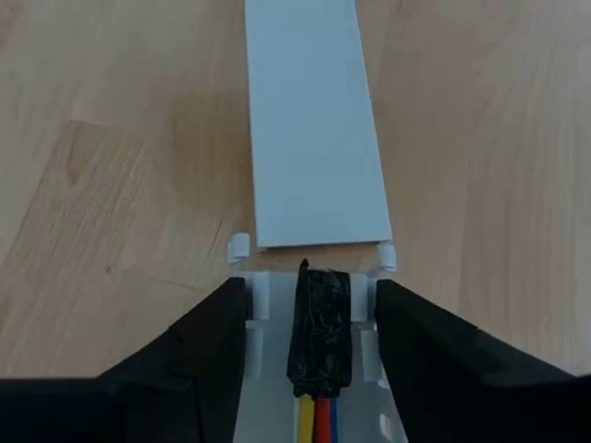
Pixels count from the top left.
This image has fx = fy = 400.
deeper of the spot at pixel (149, 283) and the spot at pixel (155, 35) = spot at pixel (155, 35)
deeper of the spot at pixel (108, 169) and the spot at pixel (430, 71) = spot at pixel (430, 71)
the spot at pixel (132, 64) distance from viewpoint (centimeters) = 17.6
the spot at pixel (531, 187) camera distance (centimeters) = 17.2
the spot at pixel (108, 169) → the spot at pixel (132, 64) length (centimeters) = 5.2
